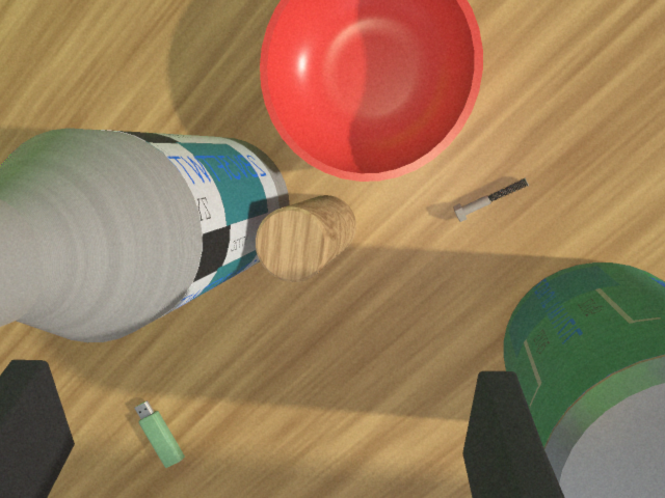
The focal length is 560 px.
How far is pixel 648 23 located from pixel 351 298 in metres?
0.157

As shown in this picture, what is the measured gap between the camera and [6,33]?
0.862 feet

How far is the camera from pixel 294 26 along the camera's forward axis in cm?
21.8

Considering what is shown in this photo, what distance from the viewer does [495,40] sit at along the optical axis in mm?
218

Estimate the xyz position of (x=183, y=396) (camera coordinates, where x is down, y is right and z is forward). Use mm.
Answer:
(73, -73, 275)

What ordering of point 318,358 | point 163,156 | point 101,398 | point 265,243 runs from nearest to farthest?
point 163,156
point 265,243
point 318,358
point 101,398

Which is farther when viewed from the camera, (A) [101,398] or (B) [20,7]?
(A) [101,398]

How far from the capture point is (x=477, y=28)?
0.195 meters

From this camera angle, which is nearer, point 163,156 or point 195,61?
point 163,156

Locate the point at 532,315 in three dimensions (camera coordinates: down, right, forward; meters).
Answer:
(0.024, 0.072, 0.200)

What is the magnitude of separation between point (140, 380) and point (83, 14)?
0.572 feet

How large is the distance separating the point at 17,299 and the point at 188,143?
85 millimetres

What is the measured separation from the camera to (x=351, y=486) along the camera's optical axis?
0.865ft

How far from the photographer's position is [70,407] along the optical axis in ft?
0.955

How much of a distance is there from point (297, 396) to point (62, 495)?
0.149 m

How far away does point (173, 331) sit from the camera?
0.271 metres

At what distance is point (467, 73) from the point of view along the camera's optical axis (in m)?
0.206
